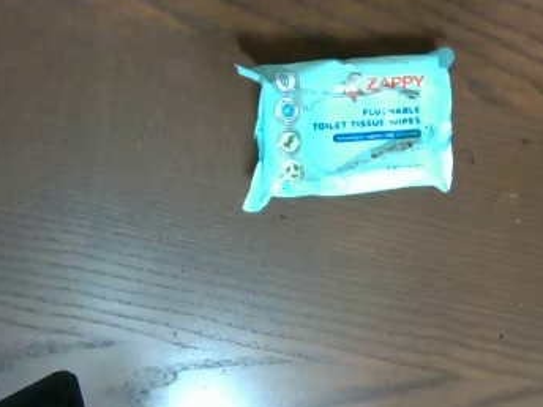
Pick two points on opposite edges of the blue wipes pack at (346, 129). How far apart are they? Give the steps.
Actual size ≈ 10.9 cm
Opposite edges: (256, 138), (451, 120)
Apparent size = √((451 - 256)² + (138 - 120)²) = 196 px
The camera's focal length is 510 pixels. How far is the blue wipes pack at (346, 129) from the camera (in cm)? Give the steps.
Depth = focal length · actual size / apparent size = 510 · 10.9 / 196 = 28.4 cm
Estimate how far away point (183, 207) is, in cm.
29.4
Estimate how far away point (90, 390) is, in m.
0.301
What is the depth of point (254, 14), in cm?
28.4
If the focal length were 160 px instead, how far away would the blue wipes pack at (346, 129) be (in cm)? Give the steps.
Depth = focal length · actual size / apparent size = 160 · 10.9 / 196 = 8.9 cm
